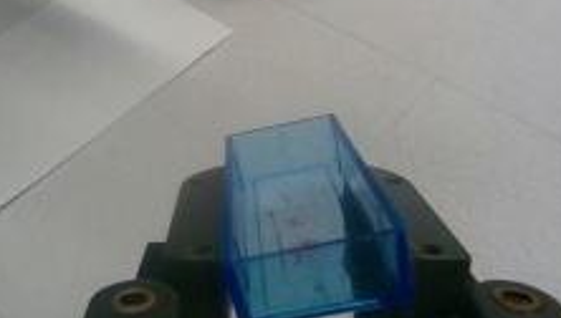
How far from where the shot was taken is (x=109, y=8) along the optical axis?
0.984 feet

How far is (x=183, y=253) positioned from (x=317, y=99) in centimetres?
17.9

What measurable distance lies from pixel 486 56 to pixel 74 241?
0.197m

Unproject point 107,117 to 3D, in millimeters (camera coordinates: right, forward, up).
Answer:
(-81, 251, 19)

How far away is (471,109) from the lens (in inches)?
9.39

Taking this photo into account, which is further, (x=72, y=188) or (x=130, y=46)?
(x=130, y=46)

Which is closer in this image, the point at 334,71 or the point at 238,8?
the point at 334,71

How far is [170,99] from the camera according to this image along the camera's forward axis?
256 millimetres

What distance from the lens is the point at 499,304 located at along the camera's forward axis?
0.237ft

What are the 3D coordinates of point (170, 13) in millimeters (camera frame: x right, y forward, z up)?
(-59, 292, 77)

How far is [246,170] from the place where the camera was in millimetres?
124

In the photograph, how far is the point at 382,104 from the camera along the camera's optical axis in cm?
24.4

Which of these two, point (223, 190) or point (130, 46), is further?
point (130, 46)

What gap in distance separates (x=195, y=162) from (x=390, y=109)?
8.7cm

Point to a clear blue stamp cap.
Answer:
[312,220]

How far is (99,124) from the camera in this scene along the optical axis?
249 mm

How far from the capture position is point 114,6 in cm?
30.0

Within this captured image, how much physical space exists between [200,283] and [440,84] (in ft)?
0.649
